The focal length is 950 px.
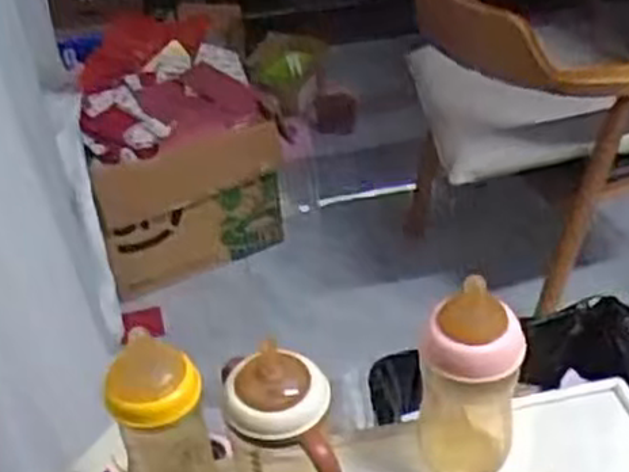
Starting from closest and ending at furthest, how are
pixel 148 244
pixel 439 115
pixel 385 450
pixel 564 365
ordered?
1. pixel 385 450
2. pixel 564 365
3. pixel 439 115
4. pixel 148 244

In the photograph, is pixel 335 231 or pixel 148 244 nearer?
pixel 148 244

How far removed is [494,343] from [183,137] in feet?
4.719

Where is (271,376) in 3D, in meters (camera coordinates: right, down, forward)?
(-0.027, 0.090, 0.602)

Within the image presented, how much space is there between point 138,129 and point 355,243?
0.575 metres

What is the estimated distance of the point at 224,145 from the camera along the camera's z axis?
6.688 feet

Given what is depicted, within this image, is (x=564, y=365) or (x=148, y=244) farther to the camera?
(x=148, y=244)

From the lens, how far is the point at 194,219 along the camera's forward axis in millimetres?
1920

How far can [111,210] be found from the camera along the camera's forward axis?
5.877ft

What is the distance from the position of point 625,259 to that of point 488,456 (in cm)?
144.4

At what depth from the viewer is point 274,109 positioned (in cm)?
216.7

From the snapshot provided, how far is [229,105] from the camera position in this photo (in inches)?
80.38

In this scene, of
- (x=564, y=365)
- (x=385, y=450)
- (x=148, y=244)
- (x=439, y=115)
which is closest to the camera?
(x=385, y=450)

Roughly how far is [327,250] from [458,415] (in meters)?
1.448

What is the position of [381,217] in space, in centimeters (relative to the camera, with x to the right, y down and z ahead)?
(15.2, -4.1, 215.3)

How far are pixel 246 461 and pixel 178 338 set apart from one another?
1.214 m

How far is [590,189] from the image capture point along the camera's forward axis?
1559 mm

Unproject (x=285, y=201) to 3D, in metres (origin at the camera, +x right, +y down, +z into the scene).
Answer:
(-0.068, -0.080, 2.201)

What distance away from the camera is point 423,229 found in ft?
7.145

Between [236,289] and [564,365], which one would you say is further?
[236,289]

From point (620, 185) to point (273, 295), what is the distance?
0.767 metres

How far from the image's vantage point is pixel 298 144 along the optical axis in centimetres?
222.1

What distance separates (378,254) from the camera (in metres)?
2.188
